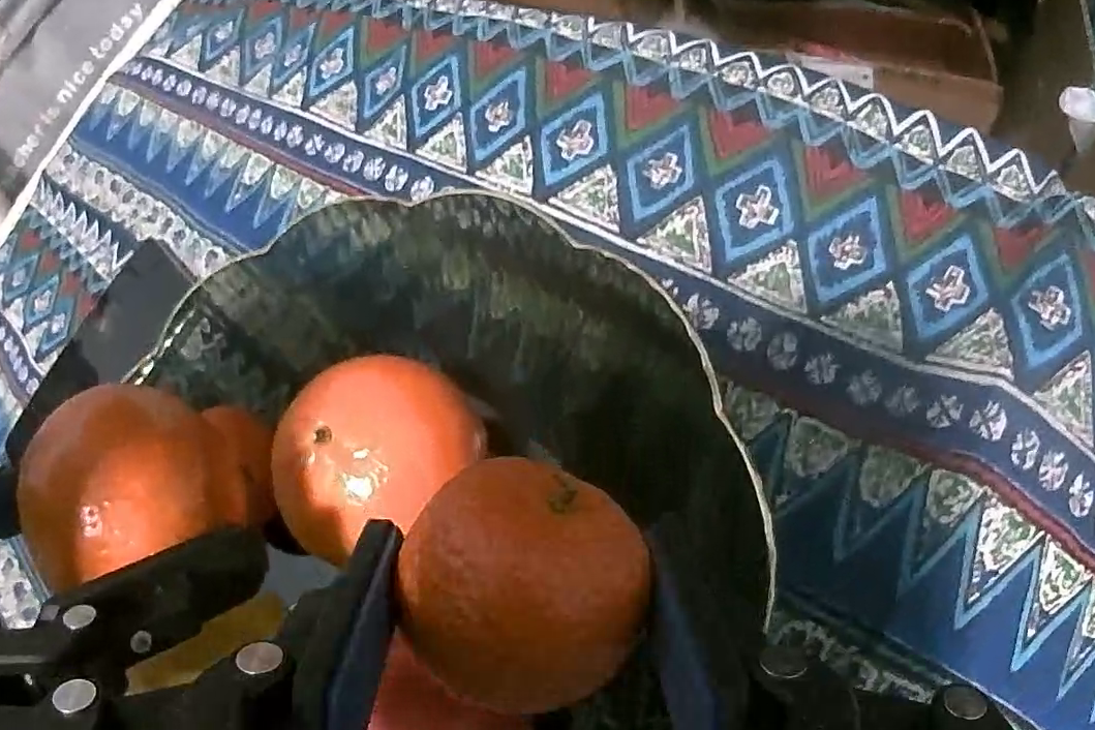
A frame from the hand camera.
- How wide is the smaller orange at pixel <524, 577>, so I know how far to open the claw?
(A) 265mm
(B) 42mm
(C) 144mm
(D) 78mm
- B
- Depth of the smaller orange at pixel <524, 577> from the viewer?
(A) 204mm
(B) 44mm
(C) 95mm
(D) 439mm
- C
